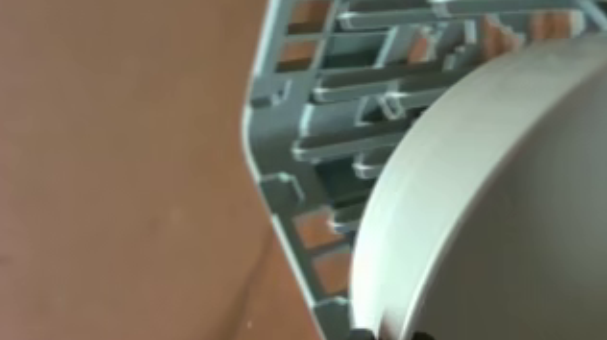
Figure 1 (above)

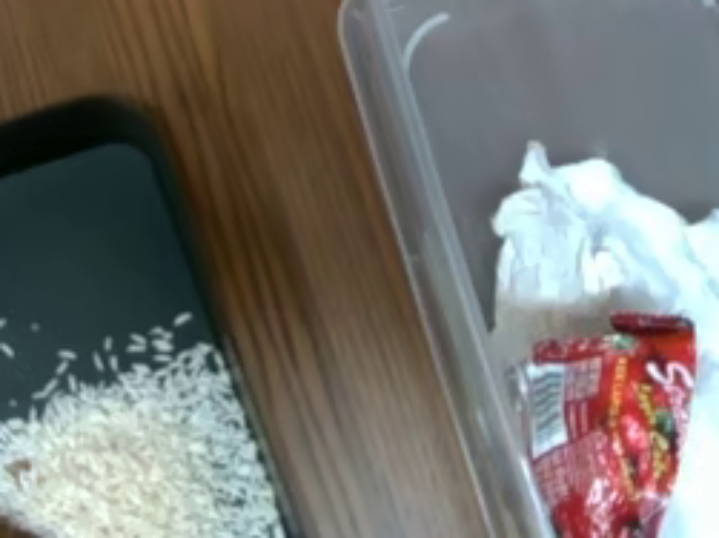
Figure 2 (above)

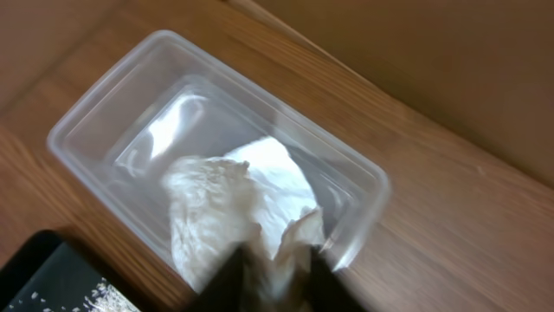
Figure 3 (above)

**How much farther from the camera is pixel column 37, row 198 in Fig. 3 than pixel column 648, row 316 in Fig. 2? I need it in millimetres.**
60

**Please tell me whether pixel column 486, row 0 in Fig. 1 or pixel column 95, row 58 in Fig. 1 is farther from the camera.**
pixel column 95, row 58 in Fig. 1

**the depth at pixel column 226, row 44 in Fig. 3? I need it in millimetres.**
460

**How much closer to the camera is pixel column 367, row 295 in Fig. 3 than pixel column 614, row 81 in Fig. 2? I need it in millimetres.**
70

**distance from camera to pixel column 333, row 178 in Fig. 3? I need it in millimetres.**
372

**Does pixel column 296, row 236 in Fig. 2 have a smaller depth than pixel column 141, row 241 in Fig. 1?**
Yep.

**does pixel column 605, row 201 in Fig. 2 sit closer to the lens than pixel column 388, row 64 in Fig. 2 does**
Nope.

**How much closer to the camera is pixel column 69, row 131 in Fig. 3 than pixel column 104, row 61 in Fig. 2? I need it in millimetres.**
74

